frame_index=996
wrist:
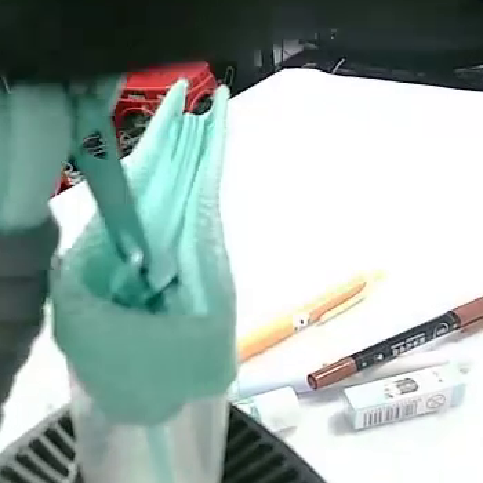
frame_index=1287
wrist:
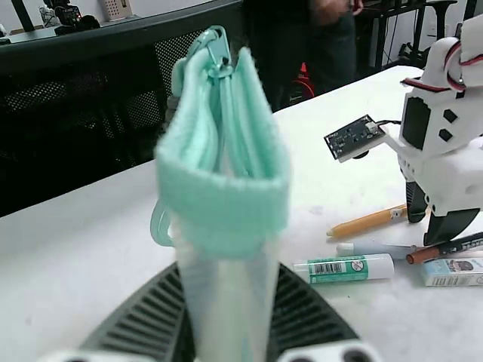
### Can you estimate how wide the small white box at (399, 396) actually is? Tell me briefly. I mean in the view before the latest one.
Maybe 2.1 cm.

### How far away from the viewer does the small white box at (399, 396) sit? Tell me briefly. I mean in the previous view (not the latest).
Maybe 30.2 cm.

